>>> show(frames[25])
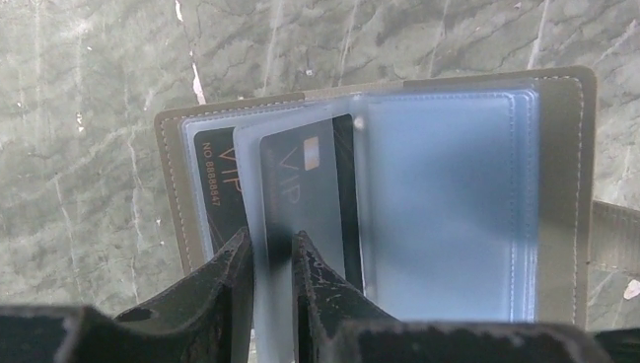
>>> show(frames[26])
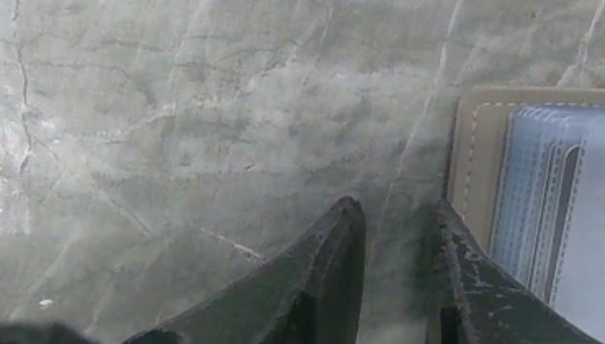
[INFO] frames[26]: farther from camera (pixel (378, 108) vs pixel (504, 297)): Pixel (378, 108)
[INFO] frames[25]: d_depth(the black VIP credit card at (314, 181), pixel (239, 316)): 5 centimeters
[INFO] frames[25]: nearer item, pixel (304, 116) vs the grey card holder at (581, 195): The grey card holder at (581, 195)
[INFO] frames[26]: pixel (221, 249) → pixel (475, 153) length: 6 centimeters
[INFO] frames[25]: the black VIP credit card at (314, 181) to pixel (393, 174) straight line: 3 centimeters
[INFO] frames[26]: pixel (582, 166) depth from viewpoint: 14 centimeters
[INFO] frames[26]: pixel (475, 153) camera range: 15 centimeters
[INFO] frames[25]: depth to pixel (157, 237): 17 centimeters
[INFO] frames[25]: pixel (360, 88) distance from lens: 17 centimeters
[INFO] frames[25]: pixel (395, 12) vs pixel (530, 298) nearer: Pixel (530, 298)
